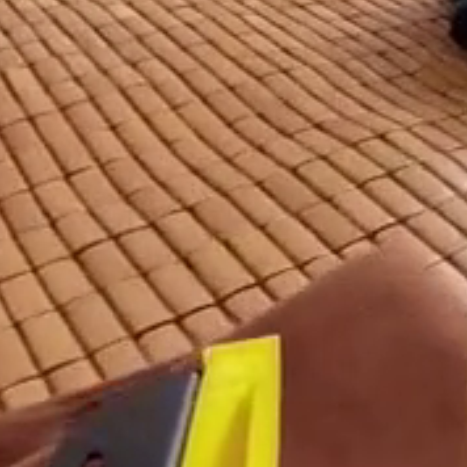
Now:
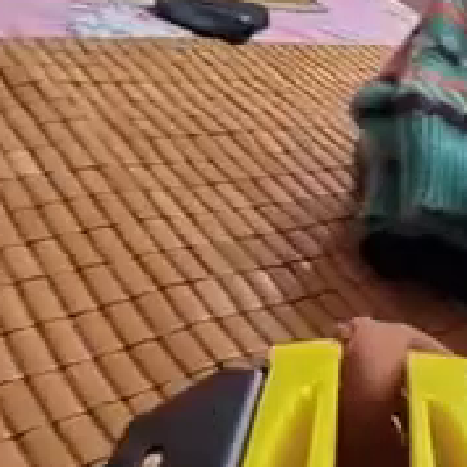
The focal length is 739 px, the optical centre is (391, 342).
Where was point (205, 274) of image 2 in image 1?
[301, 65]
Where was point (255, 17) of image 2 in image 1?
out of view
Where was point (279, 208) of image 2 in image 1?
[369, 16]
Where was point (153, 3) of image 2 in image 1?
out of view
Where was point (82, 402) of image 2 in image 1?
[187, 161]
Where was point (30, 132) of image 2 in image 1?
out of view
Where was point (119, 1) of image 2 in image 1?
out of view
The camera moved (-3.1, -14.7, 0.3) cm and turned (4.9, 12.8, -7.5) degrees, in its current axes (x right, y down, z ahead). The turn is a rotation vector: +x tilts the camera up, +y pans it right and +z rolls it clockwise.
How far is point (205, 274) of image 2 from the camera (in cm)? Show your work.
Same point in image 1: (301, 65)
Lens distortion: too large to triangulate
Depth ≈ 59.4 cm
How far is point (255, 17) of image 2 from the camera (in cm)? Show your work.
Same point in image 1: out of view, so can't triangulate
Depth ≈ 105.7 cm
